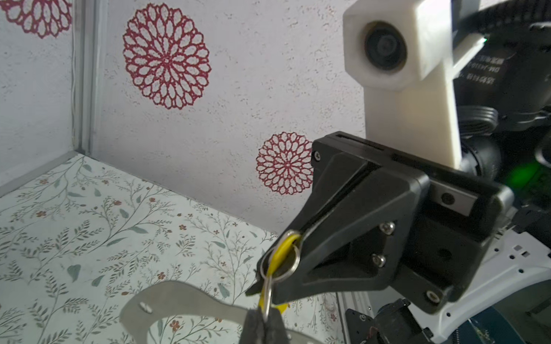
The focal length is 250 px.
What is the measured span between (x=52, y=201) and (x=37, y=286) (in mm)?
183

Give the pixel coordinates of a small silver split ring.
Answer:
(266, 298)

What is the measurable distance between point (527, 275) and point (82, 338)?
2.009 feet

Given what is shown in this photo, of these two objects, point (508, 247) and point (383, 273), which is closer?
point (383, 273)

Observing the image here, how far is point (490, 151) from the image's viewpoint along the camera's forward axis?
17.5 centimetres

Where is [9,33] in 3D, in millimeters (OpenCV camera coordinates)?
(-457, -223, 407)

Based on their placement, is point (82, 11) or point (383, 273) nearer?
point (383, 273)

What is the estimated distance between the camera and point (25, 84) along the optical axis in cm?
46.4

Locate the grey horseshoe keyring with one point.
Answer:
(179,298)

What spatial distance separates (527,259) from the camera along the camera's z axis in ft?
1.165

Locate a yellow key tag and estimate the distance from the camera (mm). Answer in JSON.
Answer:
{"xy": [284, 248], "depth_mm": 110}

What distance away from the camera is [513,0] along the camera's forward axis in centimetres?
10.3

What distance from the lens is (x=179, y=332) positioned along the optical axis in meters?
0.379

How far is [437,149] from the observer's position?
0.423 feet

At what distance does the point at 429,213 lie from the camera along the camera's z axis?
0.132 m

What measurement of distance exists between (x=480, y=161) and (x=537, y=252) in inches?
11.99

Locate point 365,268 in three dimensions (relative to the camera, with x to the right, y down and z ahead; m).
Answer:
(0.050, 0.052, 0.142)

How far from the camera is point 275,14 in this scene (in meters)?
0.528

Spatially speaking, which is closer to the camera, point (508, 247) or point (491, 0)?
point (508, 247)
